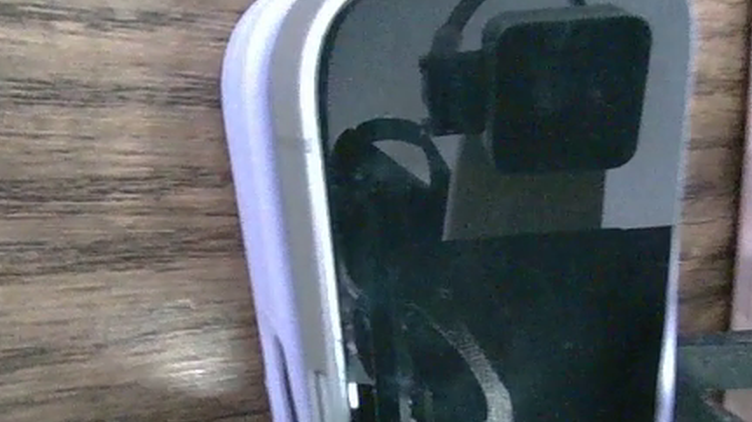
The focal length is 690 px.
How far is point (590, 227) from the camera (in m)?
0.096
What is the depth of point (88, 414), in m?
0.088
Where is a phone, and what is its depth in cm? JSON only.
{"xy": [456, 133], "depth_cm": 8.4}
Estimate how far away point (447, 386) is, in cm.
9.2
